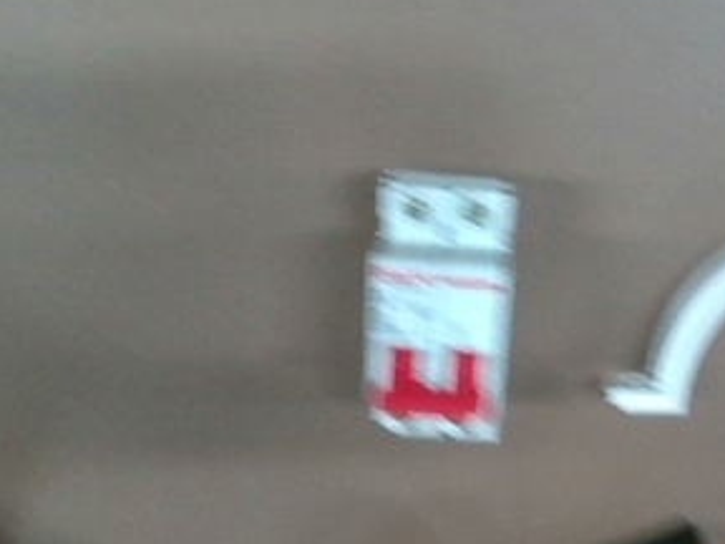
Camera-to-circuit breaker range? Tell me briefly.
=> Approximately 10.6 in.
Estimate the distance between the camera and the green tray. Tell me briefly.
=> No green tray in view, so I can't say.
